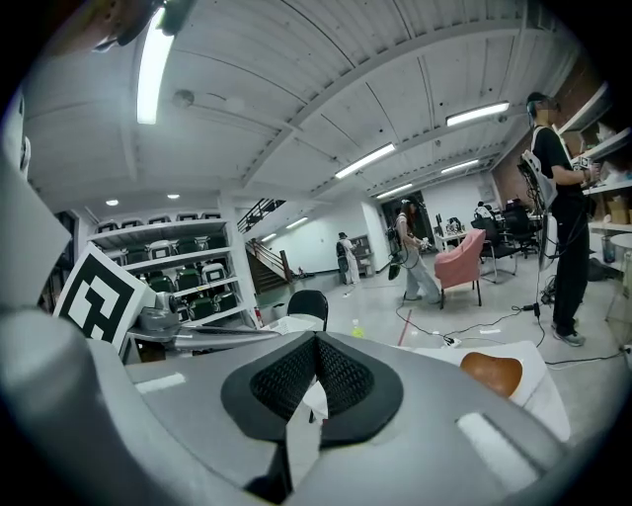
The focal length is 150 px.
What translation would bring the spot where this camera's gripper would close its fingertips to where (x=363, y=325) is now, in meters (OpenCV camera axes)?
(0.621, 0.827, 1.693)

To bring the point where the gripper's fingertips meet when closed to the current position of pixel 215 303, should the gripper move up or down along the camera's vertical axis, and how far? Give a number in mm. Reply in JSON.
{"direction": "down", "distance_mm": 548}

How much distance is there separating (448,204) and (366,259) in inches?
148.18

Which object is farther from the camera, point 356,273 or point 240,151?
point 356,273

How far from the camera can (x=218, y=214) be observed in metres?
1.997

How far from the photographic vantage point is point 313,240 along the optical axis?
549.1cm

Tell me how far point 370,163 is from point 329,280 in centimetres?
342.7

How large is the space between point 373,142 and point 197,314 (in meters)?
3.956

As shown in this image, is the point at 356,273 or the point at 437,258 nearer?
the point at 437,258

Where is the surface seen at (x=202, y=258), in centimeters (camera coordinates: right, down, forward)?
(-162.1, 0.6, 183.0)

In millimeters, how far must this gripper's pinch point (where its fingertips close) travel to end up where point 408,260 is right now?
2120

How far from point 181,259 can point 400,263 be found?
2.823 m

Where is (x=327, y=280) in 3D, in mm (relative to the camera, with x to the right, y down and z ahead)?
(344, 714, 4746)

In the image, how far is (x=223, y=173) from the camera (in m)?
2.231

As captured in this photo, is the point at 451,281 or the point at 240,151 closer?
the point at 451,281

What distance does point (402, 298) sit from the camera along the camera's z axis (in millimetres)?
2186

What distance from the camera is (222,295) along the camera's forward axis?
1754 millimetres

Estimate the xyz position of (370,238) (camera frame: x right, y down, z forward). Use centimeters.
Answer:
(165.7, -59.1, 439.4)

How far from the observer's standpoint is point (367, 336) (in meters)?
1.533

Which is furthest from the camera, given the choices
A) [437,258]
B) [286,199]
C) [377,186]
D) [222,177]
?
[377,186]

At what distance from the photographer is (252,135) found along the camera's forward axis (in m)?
1.676

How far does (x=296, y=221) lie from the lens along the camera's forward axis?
527.3 centimetres

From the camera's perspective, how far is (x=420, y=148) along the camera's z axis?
2.626 metres

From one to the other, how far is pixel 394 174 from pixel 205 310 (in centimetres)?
549.4

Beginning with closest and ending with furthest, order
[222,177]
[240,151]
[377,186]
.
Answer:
[240,151] → [222,177] → [377,186]

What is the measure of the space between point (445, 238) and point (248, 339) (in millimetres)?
3556

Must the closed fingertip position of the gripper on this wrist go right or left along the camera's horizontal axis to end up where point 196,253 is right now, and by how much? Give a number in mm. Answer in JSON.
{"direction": "left", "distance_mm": 1465}
